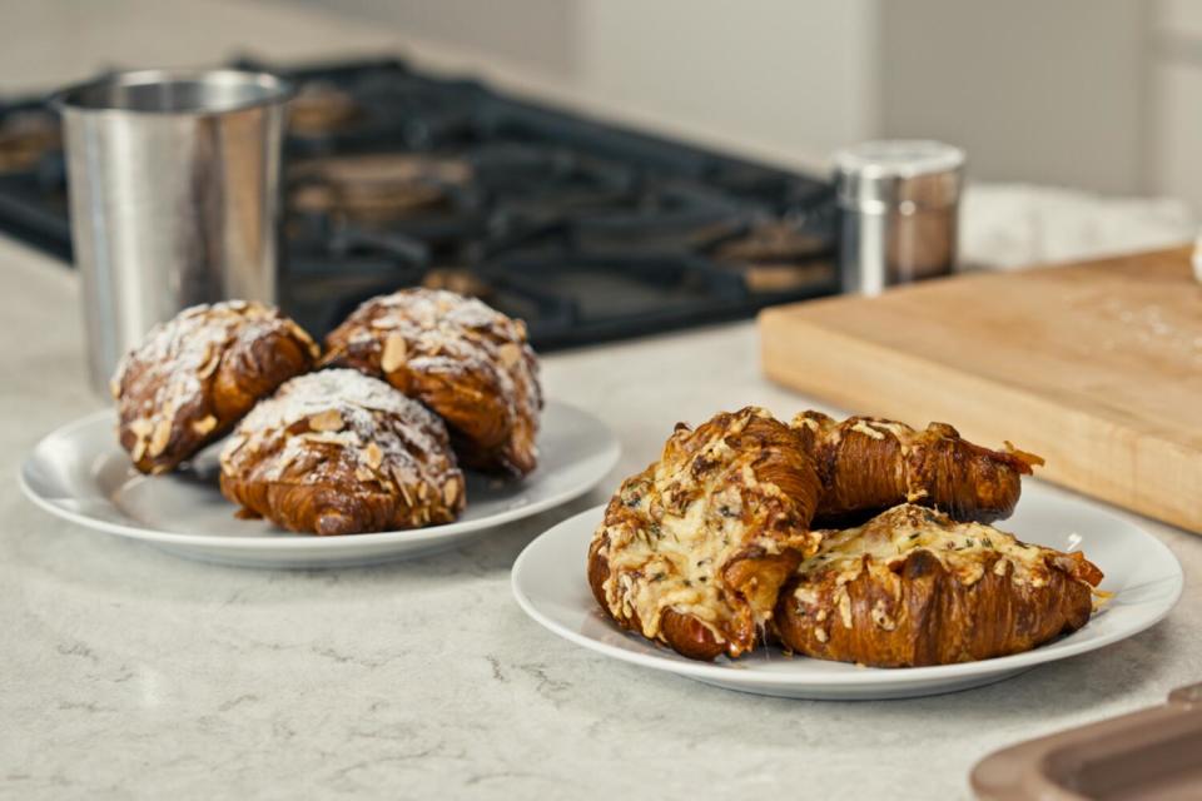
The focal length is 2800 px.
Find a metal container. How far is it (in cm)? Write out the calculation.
Location: (170, 195)
Opposite edges: (105, 386), (208, 70)
Span in the image = √((208 − 105)² + (386 − 70)²) = 332 px
Real span ≈ 16.4 cm
Distance from the camera = focal length × real span / span in the image = 2800 × 16.4 / 332 = 138.3 cm
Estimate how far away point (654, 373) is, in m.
1.450
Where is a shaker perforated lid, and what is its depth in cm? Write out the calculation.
Location: (898, 175)
Opposite edges: (835, 178), (963, 172)
Span in the image = √((963 − 835)² + (178 − 172)²) = 128 px
Real span ≈ 6.8 cm
Distance from the camera = focal length × real span / span in the image = 2800 × 6.8 / 128 = 148.8 cm
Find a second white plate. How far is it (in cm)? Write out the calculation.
Location: (819, 678)
Opposite edges: (529, 613), (1180, 588)
Span in the image = √((1180 − 529)² + (613 − 588)²) = 651 px
Real span ≈ 23.6 cm
Distance from the camera = focal length × real span / span in the image = 2800 × 23.6 / 651 = 101.5 cm
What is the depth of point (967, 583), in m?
0.957
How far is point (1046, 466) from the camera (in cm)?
122.2
